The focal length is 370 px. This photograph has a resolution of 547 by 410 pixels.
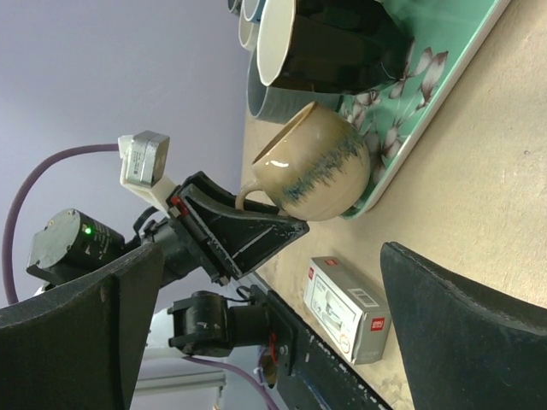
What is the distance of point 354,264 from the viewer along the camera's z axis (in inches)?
15.19

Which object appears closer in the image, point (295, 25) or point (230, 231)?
point (295, 25)

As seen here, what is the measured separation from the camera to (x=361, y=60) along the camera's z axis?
0.964ft

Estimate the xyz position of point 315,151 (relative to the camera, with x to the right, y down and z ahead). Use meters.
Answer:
(0.034, -0.043, 0.302)

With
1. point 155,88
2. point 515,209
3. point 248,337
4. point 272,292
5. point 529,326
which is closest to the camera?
point 529,326

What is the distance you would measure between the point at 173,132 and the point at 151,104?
0.225 ft

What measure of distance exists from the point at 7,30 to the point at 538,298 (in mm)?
862

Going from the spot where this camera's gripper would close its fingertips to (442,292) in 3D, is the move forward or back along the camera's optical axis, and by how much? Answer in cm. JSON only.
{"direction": "back", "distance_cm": 5.4}

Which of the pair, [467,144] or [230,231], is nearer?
[467,144]

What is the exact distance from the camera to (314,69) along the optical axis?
287mm

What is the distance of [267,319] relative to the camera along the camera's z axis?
573 millimetres

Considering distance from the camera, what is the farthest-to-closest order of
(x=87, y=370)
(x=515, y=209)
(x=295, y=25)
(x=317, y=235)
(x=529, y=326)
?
(x=317, y=235)
(x=295, y=25)
(x=515, y=209)
(x=87, y=370)
(x=529, y=326)

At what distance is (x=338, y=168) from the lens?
12.00 inches

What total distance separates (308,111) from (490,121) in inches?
5.36

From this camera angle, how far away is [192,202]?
0.33m

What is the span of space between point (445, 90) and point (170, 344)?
0.45 m

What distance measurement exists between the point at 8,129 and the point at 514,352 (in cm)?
83.5

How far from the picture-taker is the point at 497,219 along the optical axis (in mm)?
233

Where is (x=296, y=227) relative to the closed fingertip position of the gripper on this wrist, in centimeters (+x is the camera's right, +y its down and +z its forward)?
(2.2, 0.4, 20.4)

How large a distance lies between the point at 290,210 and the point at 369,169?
7.8 centimetres

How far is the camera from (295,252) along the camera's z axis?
533 mm

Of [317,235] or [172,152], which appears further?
[172,152]

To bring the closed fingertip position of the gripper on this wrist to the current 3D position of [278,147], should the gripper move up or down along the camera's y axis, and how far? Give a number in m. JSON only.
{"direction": "up", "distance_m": 0.066}

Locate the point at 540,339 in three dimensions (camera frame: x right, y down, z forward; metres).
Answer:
(0.044, 0.022, 0.060)

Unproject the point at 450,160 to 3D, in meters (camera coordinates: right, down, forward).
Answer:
(0.130, -0.033, 0.271)

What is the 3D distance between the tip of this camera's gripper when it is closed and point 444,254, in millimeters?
179

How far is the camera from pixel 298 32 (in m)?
0.26
